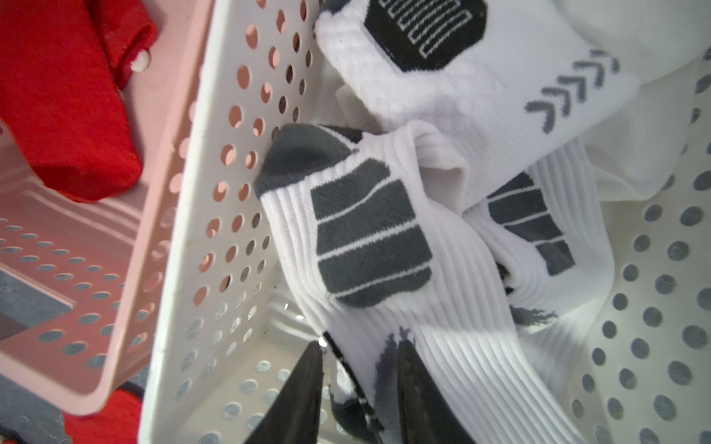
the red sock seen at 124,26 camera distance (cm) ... 16.9
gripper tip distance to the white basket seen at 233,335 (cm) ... 8.8
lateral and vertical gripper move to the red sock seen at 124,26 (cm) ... 16.0 to the left, 12.0 up
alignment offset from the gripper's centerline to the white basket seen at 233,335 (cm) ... 7.2 to the left, 3.4 down
